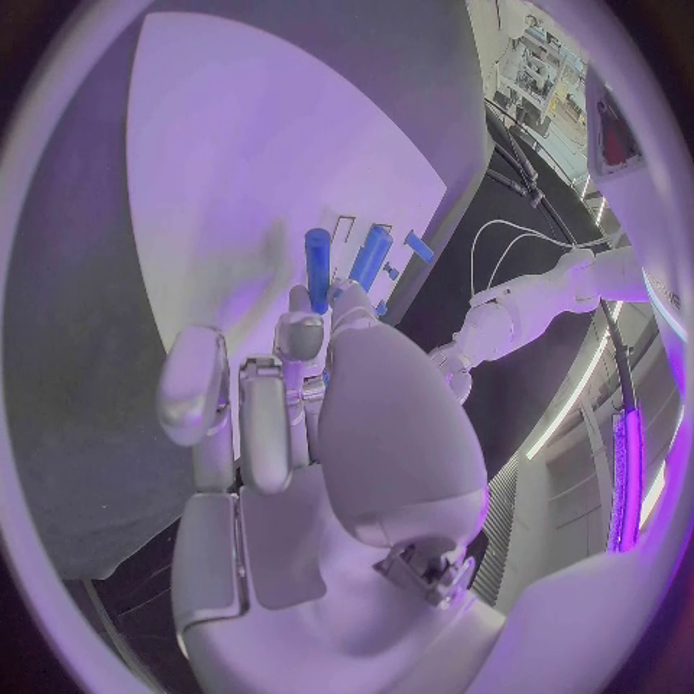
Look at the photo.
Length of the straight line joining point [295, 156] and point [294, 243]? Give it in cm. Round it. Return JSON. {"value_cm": 5}
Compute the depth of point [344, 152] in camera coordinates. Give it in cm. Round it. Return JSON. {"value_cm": 10}
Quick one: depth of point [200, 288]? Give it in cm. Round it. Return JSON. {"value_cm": 9}
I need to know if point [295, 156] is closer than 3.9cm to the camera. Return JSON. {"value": false}
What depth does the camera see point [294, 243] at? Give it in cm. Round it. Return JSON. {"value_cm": 12}
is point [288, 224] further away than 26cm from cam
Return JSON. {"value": false}
